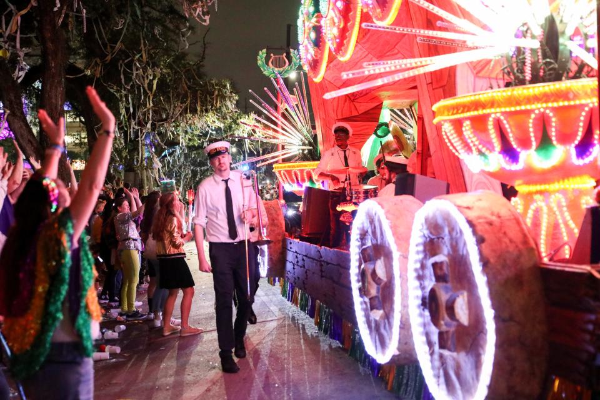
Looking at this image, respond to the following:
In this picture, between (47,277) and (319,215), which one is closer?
(47,277)

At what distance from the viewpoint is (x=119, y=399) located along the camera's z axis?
4117mm

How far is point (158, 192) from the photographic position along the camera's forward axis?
23.7 ft

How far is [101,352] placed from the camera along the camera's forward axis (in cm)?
535

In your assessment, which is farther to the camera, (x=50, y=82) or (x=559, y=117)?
(x=50, y=82)

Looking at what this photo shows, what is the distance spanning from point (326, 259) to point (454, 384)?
8.77ft

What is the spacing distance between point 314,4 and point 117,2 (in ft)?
22.3

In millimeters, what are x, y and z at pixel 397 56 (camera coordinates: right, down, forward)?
(1401, -2068, 7387)

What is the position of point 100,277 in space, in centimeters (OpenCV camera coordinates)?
(-437, 170, 1126)

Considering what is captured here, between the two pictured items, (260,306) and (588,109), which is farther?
(260,306)

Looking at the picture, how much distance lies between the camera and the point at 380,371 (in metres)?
4.11

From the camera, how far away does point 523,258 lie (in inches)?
89.8

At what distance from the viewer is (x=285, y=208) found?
11.6 meters

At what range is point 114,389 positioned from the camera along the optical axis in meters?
4.36

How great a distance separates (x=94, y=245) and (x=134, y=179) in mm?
6450

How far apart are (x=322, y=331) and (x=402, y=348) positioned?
8.88 feet

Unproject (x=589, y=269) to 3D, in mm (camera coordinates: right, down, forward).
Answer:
(1173, 280, 2074)

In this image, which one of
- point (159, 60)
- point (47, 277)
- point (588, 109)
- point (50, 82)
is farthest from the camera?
point (159, 60)

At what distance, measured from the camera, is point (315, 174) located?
25.9 ft

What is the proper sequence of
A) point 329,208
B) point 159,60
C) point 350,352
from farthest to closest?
point 159,60 → point 329,208 → point 350,352

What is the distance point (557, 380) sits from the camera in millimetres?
2262

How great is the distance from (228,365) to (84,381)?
100 inches

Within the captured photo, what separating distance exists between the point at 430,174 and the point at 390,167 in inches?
41.6
